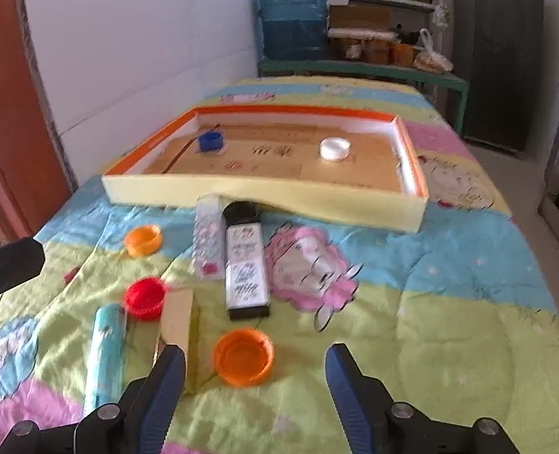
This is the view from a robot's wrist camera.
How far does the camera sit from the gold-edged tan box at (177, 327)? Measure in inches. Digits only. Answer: 6.1
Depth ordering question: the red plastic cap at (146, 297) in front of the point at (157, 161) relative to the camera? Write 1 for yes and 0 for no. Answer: 1
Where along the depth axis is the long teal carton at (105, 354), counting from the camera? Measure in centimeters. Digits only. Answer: 14.6
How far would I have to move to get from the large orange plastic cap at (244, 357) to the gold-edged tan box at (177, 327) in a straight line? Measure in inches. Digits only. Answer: 1.6
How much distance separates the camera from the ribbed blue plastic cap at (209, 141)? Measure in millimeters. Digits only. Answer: 363
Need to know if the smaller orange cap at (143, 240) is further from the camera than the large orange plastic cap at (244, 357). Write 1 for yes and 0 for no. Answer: 1
